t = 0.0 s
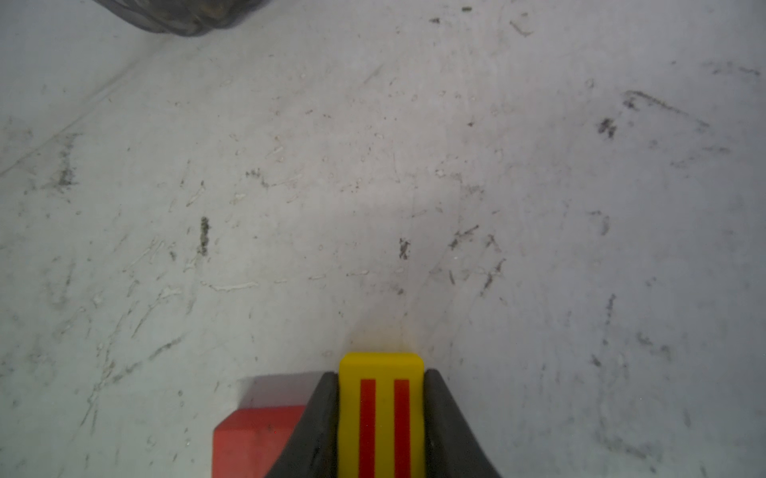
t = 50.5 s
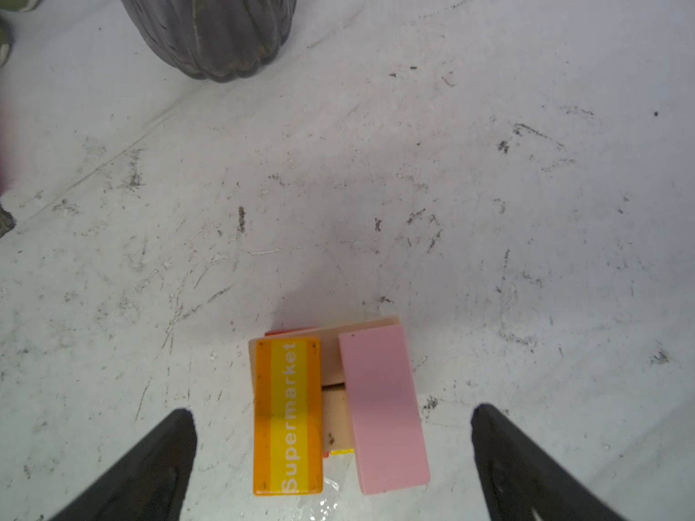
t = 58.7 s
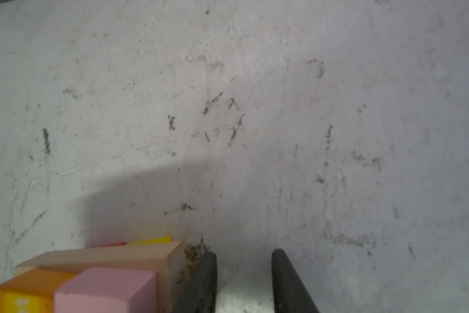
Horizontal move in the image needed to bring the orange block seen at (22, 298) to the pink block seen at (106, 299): right.
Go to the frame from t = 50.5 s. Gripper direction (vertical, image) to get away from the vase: down.
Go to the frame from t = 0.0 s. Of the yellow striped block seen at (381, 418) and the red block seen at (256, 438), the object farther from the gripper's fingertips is the red block.
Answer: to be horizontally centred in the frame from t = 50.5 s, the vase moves right.
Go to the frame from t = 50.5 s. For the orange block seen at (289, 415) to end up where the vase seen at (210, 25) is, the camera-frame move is 0.05 metres to the left, 0.18 metres up and 0.04 metres forward.
